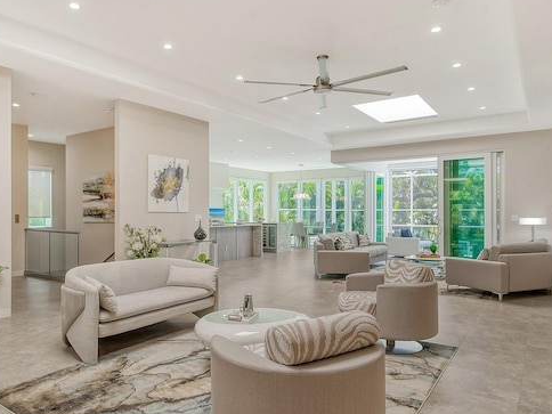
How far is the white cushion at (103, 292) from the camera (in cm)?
359.6
